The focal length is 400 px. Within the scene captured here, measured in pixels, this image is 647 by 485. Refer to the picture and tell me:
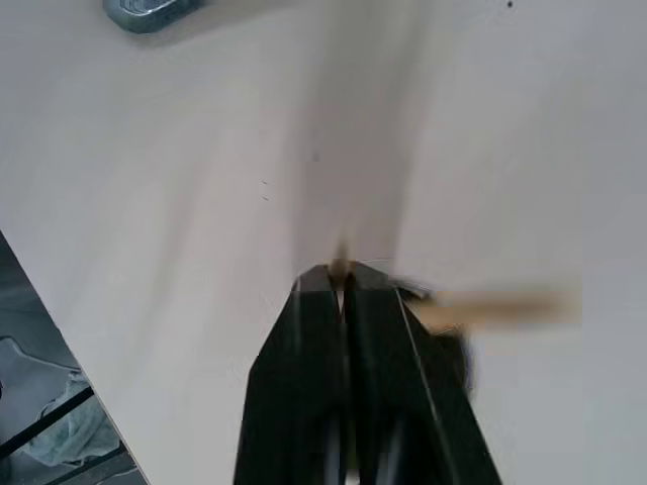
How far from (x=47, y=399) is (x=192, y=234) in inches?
43.42

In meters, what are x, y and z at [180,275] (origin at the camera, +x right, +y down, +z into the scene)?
(-0.065, 0.016, 0.188)

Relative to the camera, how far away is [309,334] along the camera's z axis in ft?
0.221

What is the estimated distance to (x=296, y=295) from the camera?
76 mm

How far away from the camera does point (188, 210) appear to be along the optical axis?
0.185 m

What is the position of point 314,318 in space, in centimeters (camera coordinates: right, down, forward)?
(-0.1, 1.3, 7.0)

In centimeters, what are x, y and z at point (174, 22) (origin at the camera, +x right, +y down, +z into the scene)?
(-7.1, -10.7, 19.4)

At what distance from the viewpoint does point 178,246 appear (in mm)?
187

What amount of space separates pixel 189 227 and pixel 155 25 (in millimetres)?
100

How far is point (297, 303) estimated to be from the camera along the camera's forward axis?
74mm

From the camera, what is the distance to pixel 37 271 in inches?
7.52

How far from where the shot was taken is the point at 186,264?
0.612 ft

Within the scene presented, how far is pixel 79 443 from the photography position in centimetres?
99.3

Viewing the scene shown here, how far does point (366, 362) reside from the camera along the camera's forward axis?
0.063 meters
